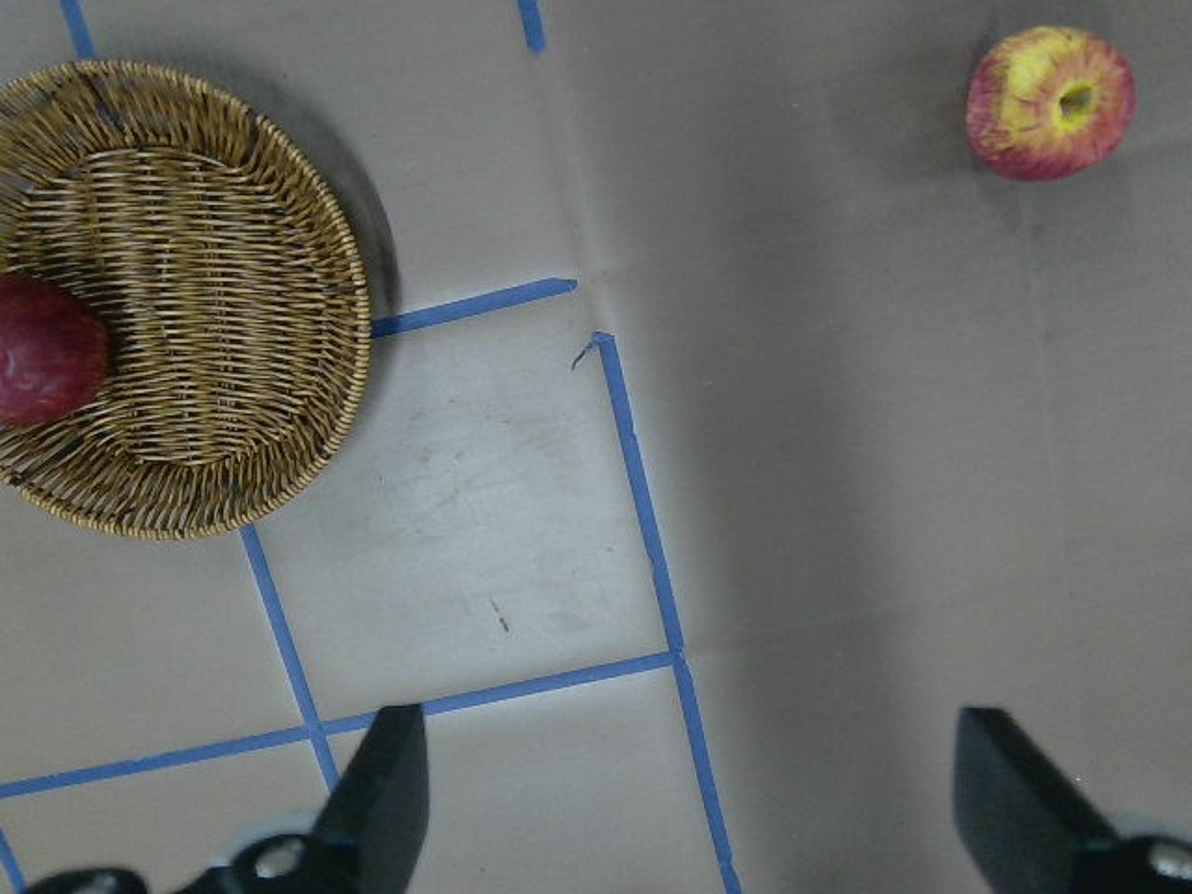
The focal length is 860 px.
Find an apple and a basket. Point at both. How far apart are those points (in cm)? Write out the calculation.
Apple: pixel (1053, 88), depth ≈ 38.5 cm
Basket: pixel (155, 196), depth ≈ 46.8 cm
Gap in the image plane ≈ 44.6 cm
Depth gap = 46.8 - 38.5 = 8.3 cm
Straight-line distance = sqrt(gap in the image plane^2 + depth gap^2) = sqrt(44.6^2 + 8.3^2) = 45.4 cm
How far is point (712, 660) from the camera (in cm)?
52.9
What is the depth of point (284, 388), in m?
0.491
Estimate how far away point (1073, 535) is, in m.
0.510
